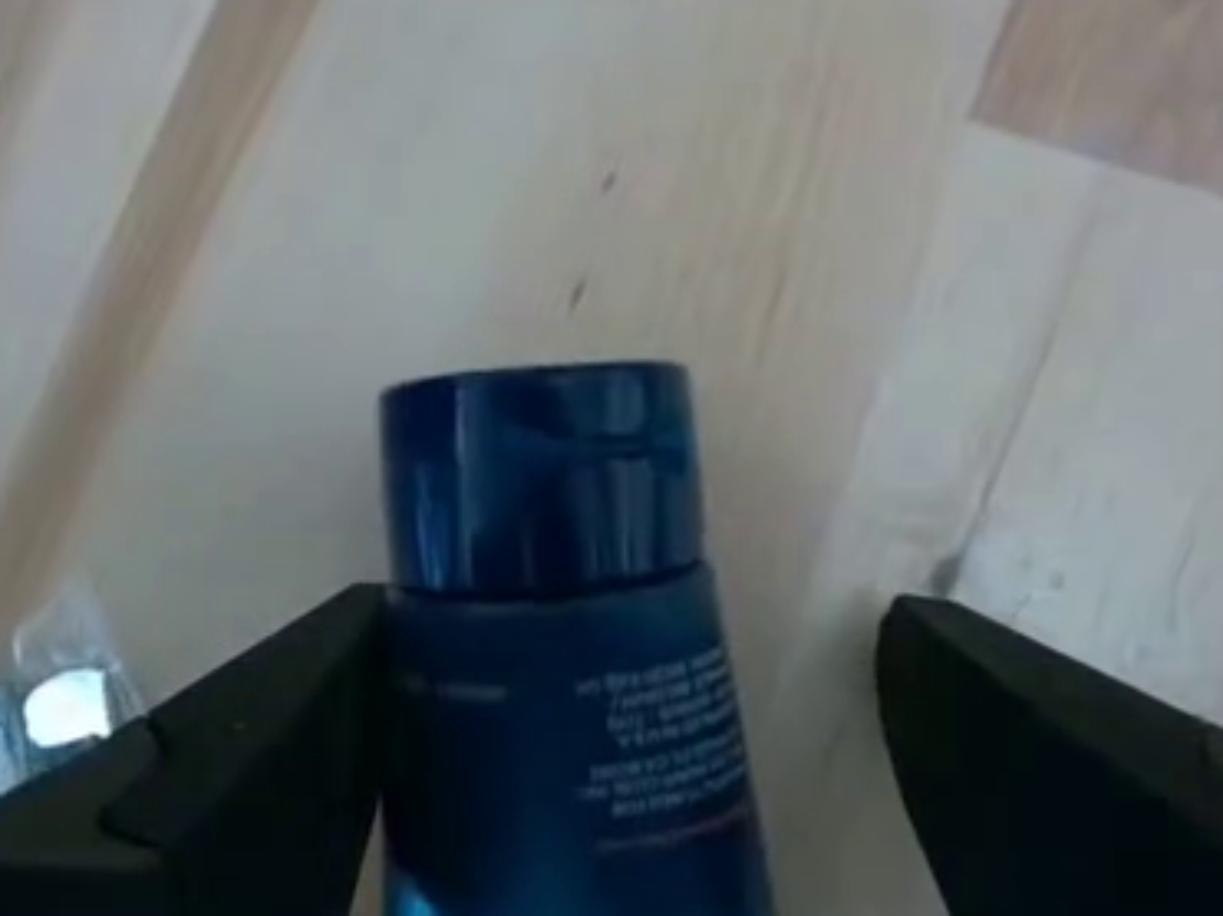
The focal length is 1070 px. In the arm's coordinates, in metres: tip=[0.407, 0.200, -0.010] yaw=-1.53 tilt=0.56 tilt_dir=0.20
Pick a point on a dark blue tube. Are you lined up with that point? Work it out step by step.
Dark blue tube: at (552, 677)
Going straight down, the gripper lands at: (638, 626)
Error right in the image ≈ -0.007 m
Error up in the image ≈ -0.005 m
Image right, in the arm's axes = (cos(yaw), sin(yaw)) = (cos(-1.53), sin(-1.53)) = (0.041, -0.999)
Image up, in the arm's axes = (-sin(yaw), cos(yaw)) = (0.999, 0.041)
Move = error right × image right + error up × image up = -0.007 × (0.041, -0.999) + (-0.005) × (0.999, 0.041) = (-0.005, 0.007) m
Target = tip + move = (0.407, 0.200) + (-0.005, 0.007) = (0.402, 0.207) m
Length of the move = √((-0.005)² + 0.007²) = 0.009 m
Lined up (within 0.02 m)? 0.009 < 0.02, so yes
